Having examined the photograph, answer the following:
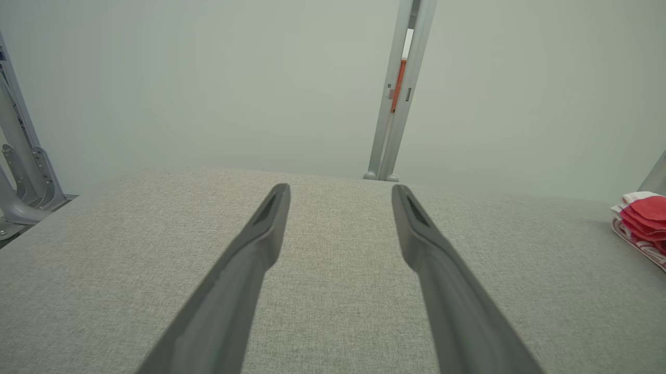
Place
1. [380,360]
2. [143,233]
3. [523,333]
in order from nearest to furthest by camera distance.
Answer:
[380,360] < [523,333] < [143,233]

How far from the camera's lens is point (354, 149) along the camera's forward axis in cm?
76.8

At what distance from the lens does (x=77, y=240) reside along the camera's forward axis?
268 mm

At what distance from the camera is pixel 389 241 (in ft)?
1.02

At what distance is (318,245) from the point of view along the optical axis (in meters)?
0.29

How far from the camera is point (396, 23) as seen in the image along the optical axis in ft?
2.02

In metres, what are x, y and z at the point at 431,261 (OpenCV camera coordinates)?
(0.029, 0.025, 0.074)

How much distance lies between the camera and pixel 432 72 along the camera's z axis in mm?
662

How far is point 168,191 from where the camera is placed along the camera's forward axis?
1.196 feet

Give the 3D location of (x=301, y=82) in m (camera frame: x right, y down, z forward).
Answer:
(-0.084, -0.254, 0.672)

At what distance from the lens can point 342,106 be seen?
27.79 inches

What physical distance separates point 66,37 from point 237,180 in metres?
0.64

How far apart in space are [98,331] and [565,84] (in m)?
1.04

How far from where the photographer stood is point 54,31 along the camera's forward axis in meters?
0.58

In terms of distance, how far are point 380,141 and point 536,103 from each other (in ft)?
1.49

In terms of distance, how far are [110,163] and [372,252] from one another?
2.845 ft

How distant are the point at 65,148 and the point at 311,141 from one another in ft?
2.42

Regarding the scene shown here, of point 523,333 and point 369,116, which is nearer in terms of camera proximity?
point 523,333

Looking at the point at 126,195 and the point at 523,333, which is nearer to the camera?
the point at 523,333

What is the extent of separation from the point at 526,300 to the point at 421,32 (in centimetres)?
60.7

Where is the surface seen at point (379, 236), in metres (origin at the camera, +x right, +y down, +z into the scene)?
(0.058, 0.073, 0.317)

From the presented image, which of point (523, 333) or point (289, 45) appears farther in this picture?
point (289, 45)

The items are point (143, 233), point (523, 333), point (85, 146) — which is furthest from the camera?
point (85, 146)
